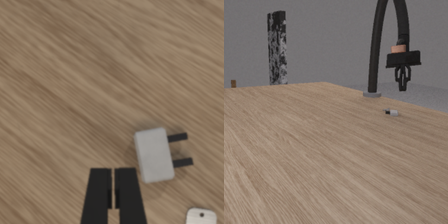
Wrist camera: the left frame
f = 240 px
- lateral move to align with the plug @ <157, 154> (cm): right: 3.8
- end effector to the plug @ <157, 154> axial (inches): 2.5
